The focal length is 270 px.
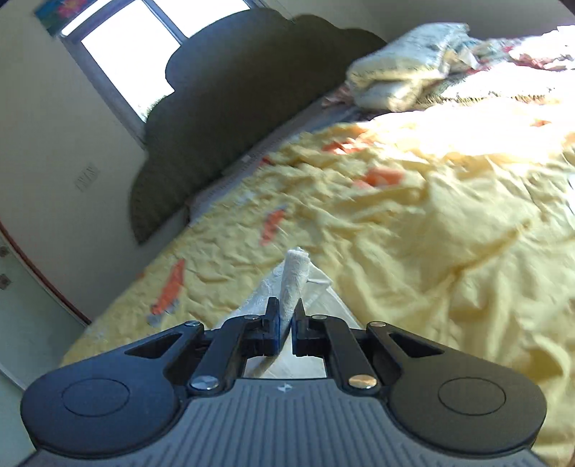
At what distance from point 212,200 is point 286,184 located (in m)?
0.610

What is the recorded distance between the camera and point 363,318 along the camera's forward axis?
20.3 cm

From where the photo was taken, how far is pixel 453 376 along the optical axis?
5.1 centimetres

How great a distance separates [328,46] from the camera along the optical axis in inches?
53.97

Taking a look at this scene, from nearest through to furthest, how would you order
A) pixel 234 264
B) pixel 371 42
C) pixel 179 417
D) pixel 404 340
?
pixel 179 417, pixel 404 340, pixel 234 264, pixel 371 42

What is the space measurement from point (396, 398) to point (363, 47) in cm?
200.2

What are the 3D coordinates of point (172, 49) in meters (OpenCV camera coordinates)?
(-0.663, -1.134, 1.192)

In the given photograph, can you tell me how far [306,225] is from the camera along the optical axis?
37.4 cm

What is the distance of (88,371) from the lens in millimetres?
50

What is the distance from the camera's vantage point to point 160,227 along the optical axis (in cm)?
140.7

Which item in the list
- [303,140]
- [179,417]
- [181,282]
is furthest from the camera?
[303,140]

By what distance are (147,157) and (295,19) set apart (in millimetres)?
1226

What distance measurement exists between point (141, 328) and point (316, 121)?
3.292 ft

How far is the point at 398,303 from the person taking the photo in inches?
7.41

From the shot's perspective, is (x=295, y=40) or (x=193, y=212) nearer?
(x=193, y=212)

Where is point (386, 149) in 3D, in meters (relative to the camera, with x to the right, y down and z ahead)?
(0.165, -0.147, 0.395)

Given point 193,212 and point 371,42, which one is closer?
point 193,212

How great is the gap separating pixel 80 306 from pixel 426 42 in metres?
2.209

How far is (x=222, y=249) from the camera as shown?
50.9 cm

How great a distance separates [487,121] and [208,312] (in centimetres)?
49.9

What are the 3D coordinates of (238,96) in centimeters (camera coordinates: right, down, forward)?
(-25.8, -79.9, 132.6)

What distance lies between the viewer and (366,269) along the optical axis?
233mm

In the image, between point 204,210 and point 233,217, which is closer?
point 233,217
